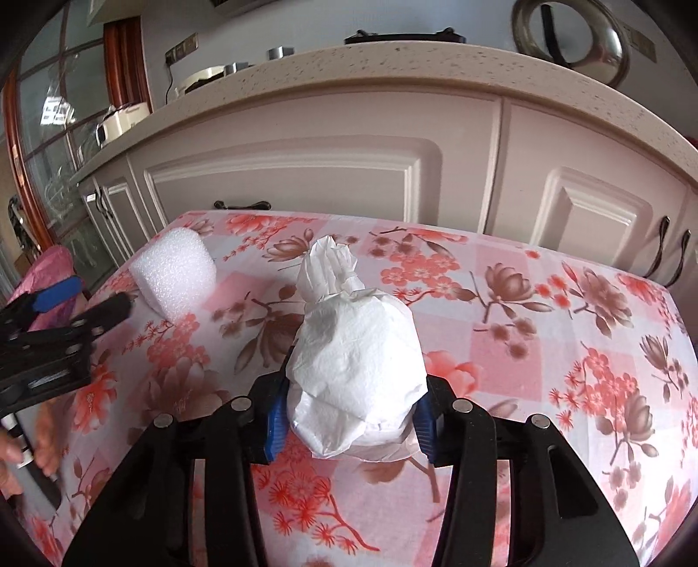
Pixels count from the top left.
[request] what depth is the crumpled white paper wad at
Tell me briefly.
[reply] 86 mm or so.
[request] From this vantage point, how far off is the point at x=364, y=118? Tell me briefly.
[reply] Somewhere near 252 mm.
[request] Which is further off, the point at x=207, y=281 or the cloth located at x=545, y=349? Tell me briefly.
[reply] The point at x=207, y=281 is the farther one.
